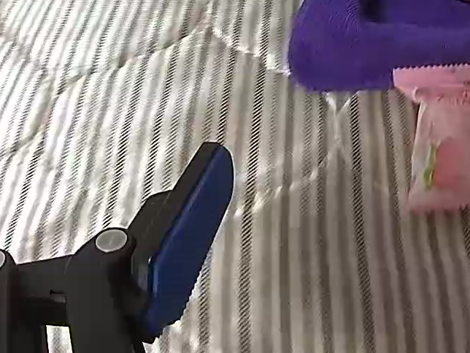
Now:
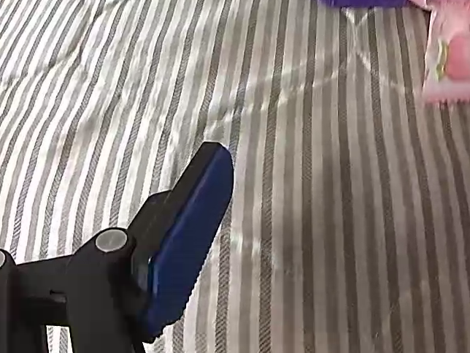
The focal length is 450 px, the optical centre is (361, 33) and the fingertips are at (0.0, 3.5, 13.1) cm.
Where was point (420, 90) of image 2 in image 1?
[405, 195]
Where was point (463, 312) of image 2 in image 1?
out of view
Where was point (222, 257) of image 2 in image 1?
out of view
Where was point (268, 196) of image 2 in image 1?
[245, 313]
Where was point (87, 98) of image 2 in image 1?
[53, 192]
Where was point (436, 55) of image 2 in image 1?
[423, 160]
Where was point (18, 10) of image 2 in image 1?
out of view
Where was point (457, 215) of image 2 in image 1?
[440, 328]
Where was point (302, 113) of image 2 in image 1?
[279, 221]
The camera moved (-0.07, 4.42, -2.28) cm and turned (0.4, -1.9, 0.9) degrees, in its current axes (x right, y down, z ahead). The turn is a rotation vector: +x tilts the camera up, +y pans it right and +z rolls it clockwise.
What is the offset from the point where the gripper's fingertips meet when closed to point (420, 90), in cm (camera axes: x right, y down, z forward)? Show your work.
Match in image 1: (405, 195)
Lens distortion: small
Corrected for the turn = (405, 195) rotated by (-0.4, 1.9, -0.9) degrees = (423, 198)
Disparity in y = 198 - 90 = 108 px
Pixels from centre = 198 - 33 = 165 px
Depth = (focal length * move down - pixels from centre * move ahead) / disparity = (450 * 4.42 - 165 * (-2.28)) / 108 = (1989 - (-376.2)) / 108 = 2365.2 / 108 = 21.9 cm
Right of the camera = (x - centre x) * depth / focal length = (420 - 361) * 21.9 / 450 = 2.9 cm
Down from the camera = (y - centre y) * depth / focal length = (90 - 33) * 21.9 / 450 = 2.8 cm
From the fingertips = (right, down, depth) - fingertips = (2.9, 2.8, 21.9) - (0.0, 3.5, 13.1) = (2.9, -0.7, 8.8) cm
Between the fingers? no
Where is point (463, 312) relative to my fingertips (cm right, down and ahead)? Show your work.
Match in image 1: out of view, so can't triangulate
Depth: about 14.3 cm
Right of the camera: about 3.8 cm
Down from the camera: about 10.5 cm
From the fingertips = (right, down, depth) - fingertips = (3.8, 10.5, 14.3) - (0.0, 3.5, 13.1) = (3.8, 7.0, 1.2) cm
Between the fingers? no
